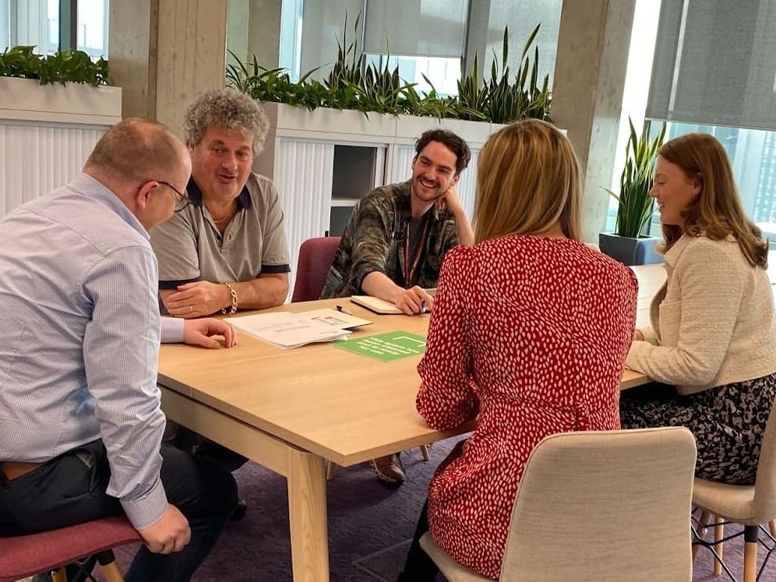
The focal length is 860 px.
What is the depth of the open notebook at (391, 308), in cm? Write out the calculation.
Endpoints: (350, 300), (435, 292)
Real size ≈ 27.5 cm
Size in the image = √((435 - 350)² + (300 - 292)²) = 85 px
Depth = focal length · real size / size in the image = 860 · 27.5 / 85 = 278.2 cm
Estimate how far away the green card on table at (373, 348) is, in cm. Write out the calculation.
Endpoints: (339, 348), (424, 336)
Real size ≈ 23.2 cm
Size in the image = √((424 - 339)² + (348 - 336)²) = 86 px
Depth = focal length · real size / size in the image = 860 · 23.2 / 86 = 232.0 cm
